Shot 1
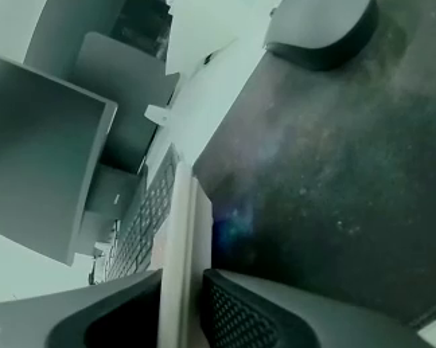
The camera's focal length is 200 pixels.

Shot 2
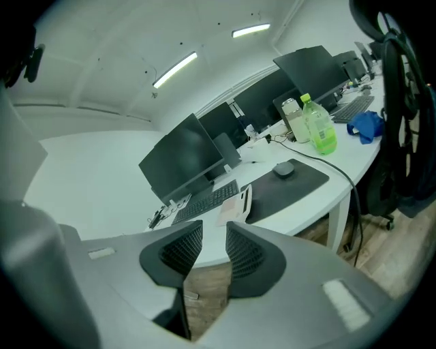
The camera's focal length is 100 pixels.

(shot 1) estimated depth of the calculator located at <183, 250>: 4 in
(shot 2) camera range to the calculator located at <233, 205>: 13 in
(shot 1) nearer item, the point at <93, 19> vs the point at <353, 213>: the point at <353, 213>
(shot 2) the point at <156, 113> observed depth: 119 in
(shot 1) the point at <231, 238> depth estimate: 5 in
